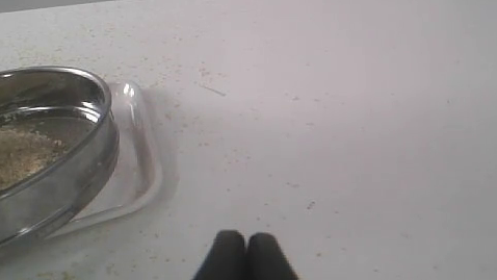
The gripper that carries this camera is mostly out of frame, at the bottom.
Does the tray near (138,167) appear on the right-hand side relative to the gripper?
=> nope
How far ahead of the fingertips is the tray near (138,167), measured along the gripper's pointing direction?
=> approximately 10.8in
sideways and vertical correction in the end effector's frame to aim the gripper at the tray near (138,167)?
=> left by 3.2in, down by 3.7in
